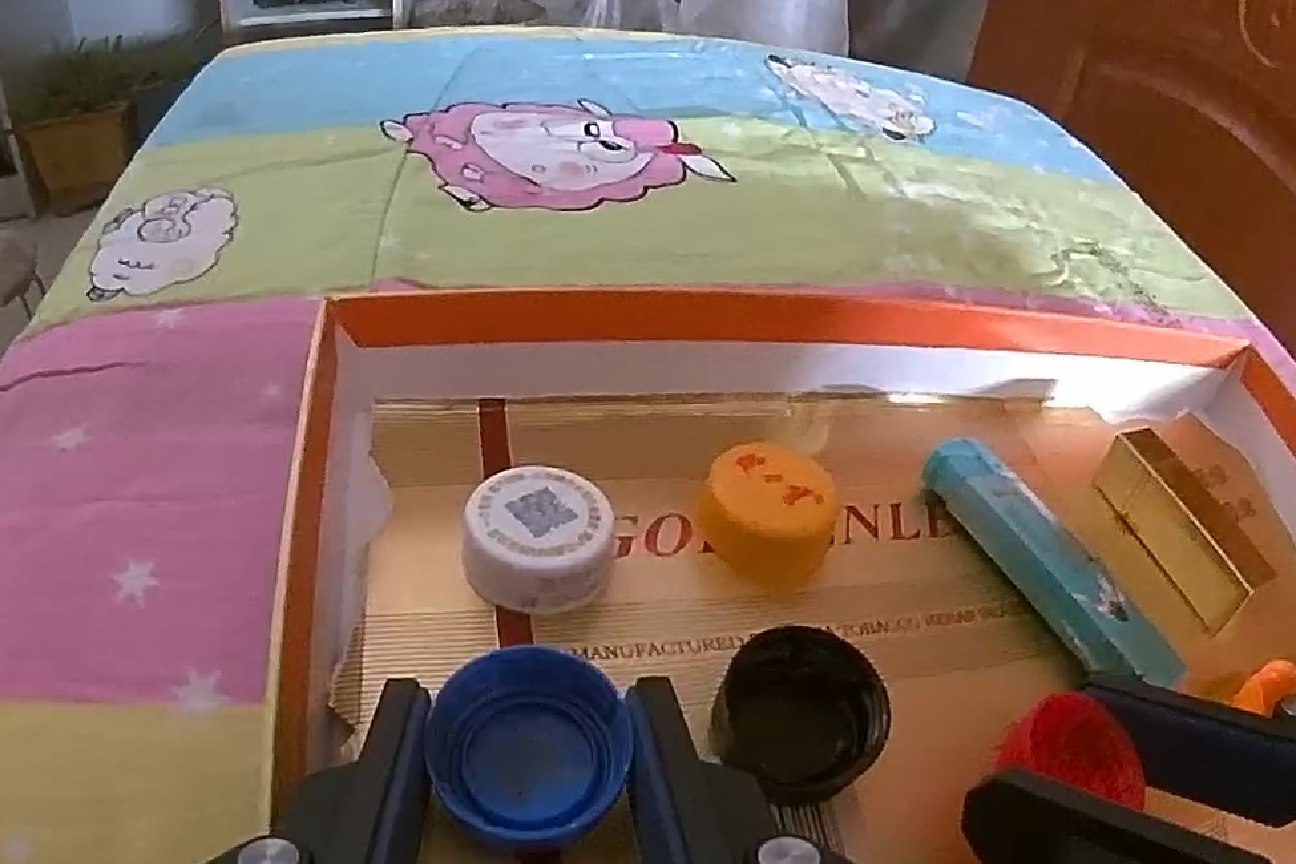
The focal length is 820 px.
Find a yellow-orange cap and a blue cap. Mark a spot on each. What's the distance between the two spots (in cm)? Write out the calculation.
Yellow-orange cap: pixel (764, 507), depth ≈ 16.2 cm
Blue cap: pixel (528, 741), depth ≈ 12.1 cm
Difference across the image ≈ 5.9 cm
Depth difference = 16.2 - 12.1 = 4.1 cm
Total distance = √(difference across the image² + depth difference²) = √(5.9² + 4.1²) = 7.2 cm
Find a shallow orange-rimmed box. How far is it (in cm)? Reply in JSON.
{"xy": [513, 346], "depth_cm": 18.4}
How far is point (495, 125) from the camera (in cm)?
31.5
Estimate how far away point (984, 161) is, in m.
0.35
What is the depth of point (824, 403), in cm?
20.1
